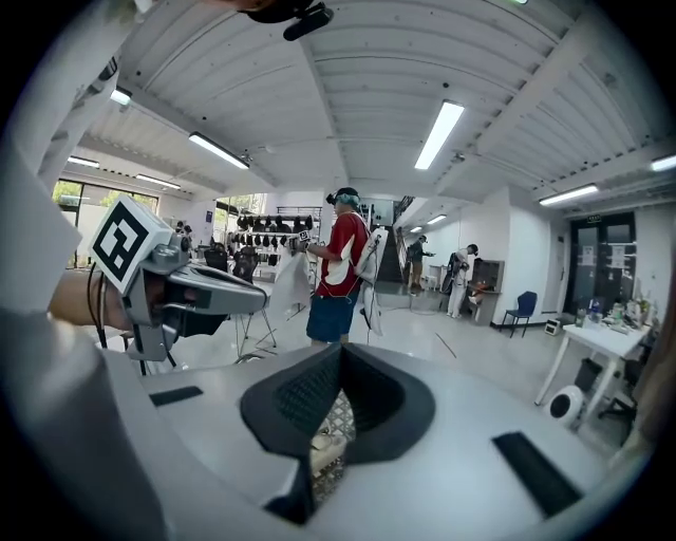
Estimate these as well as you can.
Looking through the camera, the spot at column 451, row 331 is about 227 centimeters away.
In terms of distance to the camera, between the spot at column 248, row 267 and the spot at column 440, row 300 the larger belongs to the spot at column 440, row 300.
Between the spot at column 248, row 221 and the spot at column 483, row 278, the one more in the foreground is the spot at column 483, row 278.
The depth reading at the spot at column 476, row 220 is 303 centimeters.
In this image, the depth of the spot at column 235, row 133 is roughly 178 centimeters.
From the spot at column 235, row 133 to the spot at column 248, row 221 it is 189 centimeters.
